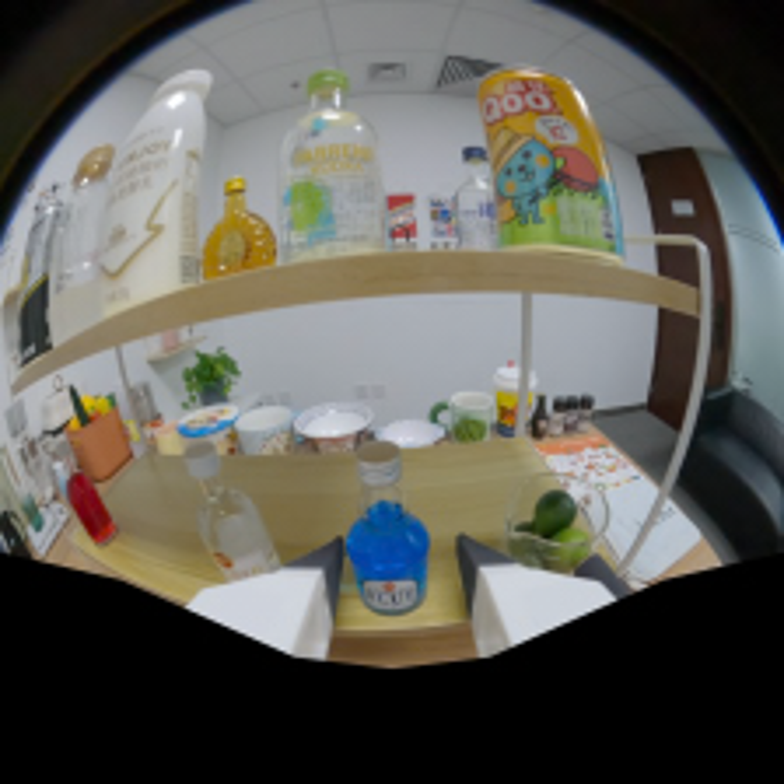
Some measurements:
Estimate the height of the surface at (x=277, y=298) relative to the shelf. approx. 6.4 inches
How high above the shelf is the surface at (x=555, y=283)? approx. 6.4 inches
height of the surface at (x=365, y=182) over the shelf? approx. 7.8 inches
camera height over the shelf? approx. 6.4 inches
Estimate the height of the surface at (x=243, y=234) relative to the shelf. approx. 8.5 inches
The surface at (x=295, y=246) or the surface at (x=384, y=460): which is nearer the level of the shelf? the surface at (x=384, y=460)
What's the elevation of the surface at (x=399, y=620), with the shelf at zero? approx. 0.0 inches
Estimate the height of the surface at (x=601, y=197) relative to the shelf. approx. 7.8 inches
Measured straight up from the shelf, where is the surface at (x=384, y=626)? approx. 0.0 inches
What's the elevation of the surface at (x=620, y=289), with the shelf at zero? approx. 6.4 inches
